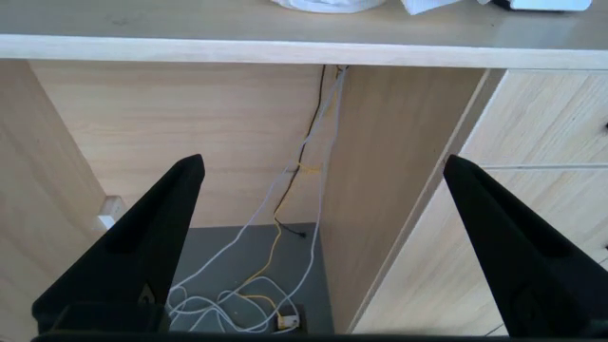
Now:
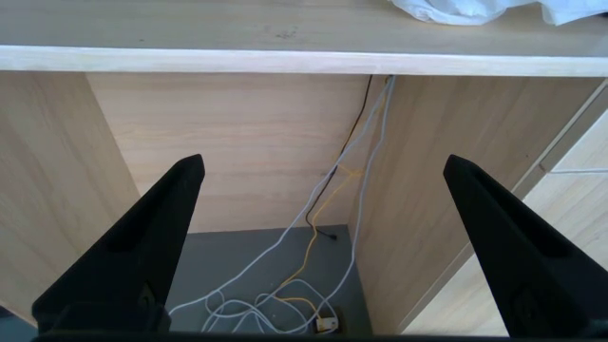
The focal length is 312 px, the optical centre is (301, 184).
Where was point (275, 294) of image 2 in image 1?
[238, 292]
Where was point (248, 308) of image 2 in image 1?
[209, 305]
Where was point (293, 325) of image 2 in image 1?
[253, 322]
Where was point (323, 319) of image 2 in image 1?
[284, 317]
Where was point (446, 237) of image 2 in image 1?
[381, 236]
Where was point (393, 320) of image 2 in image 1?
[347, 319]
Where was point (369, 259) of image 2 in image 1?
[331, 258]
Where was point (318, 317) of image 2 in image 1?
[278, 315]
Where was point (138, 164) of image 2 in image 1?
[96, 159]
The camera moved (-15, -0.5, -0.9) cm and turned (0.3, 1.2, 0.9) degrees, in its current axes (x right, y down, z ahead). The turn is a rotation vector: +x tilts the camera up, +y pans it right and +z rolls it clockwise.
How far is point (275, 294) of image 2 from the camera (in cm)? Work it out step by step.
Same point in image 1: (238, 292)
Lens distortion: small
Without the rotation = (238, 292) rotated by (-0.3, -1.2, -0.9) degrees = (233, 295)
Shift in x = 233 - 275 = -42 px
Pixels from centre = 233 - 301 = -68 px
Depth = (focal length * move right - pixels from centre * move ahead) / shift = (312 * (-15) - (-68) * (-0.9)) / (-42) = (-4680 - 61.2) / (-42) = -4741.2 / (-42) = 112.9 cm
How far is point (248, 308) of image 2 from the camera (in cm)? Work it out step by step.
Same point in image 1: (209, 305)
Lens distortion: small
Without the rotation = (209, 305) rotated by (-0.3, -1.2, -0.9) degrees = (204, 309)
Shift in x = 204 - 248 = -44 px
Pixels from centre = 204 - 301 = -97 px
Depth = (focal length * move right - pixels from centre * move ahead) / shift = (312 * (-15) - (-97) * (-0.9)) / (-44) = (-4680 - 87.3) / (-44) = -4767.3 / (-44) = 108.3 cm
